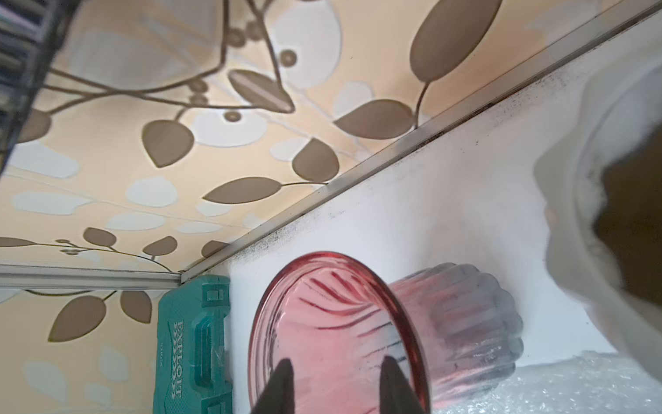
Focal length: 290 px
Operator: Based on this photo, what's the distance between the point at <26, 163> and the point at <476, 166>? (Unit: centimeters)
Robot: 48 centimeters
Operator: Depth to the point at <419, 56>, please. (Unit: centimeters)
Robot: 29 centimeters
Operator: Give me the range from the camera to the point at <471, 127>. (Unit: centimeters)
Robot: 33 centimeters
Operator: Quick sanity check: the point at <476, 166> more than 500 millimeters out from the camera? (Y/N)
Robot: N
